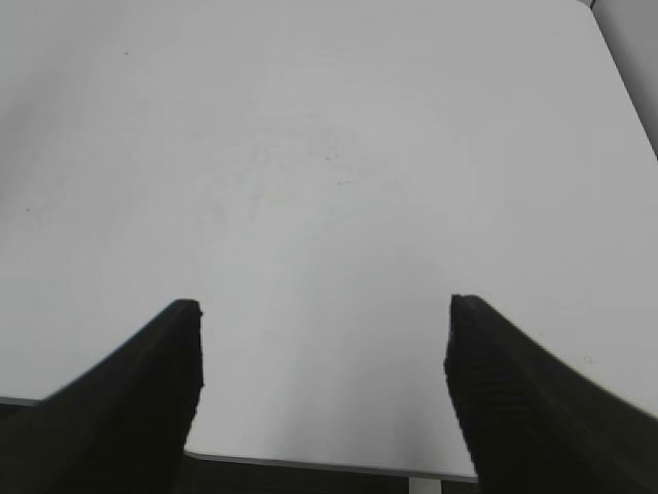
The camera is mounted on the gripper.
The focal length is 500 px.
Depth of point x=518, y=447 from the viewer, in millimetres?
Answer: The camera is 84 mm from point x=518, y=447.
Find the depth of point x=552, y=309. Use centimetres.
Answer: About 36.1 cm from the camera.
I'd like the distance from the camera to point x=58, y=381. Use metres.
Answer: The camera is 0.316 m from point x=58, y=381.
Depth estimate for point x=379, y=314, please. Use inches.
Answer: Roughly 13.9 in.
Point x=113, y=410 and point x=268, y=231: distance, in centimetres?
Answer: The distance is about 31.6 cm.
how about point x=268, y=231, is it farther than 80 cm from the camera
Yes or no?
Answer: No.
